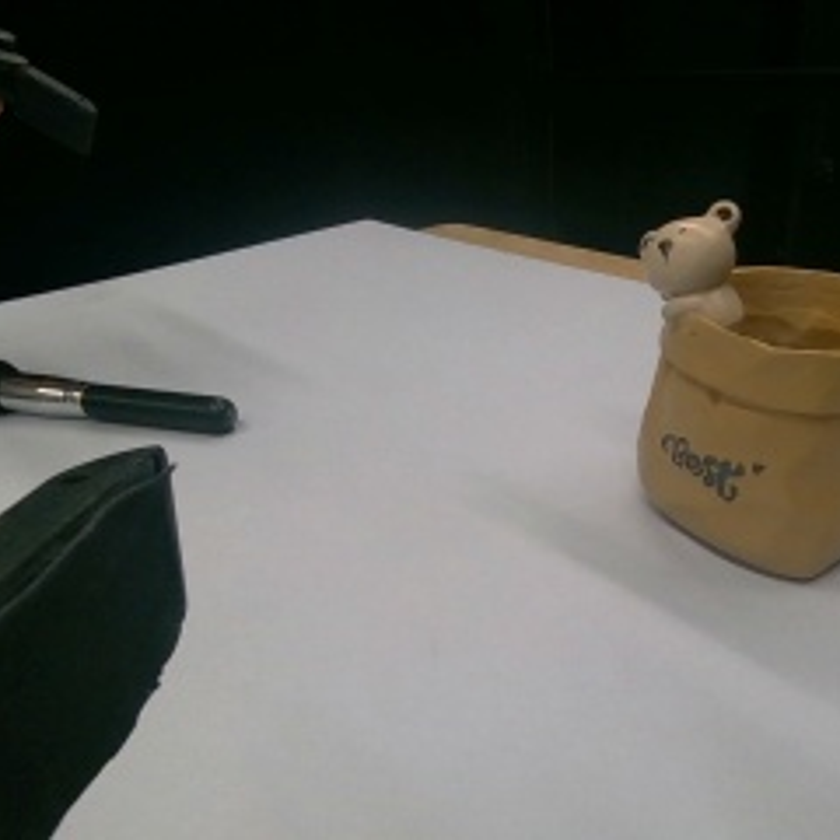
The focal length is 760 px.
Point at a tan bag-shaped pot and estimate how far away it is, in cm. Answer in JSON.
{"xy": [778, 432], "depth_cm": 21.4}
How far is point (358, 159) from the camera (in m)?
1.27
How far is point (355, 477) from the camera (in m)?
0.31
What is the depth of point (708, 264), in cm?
22.4
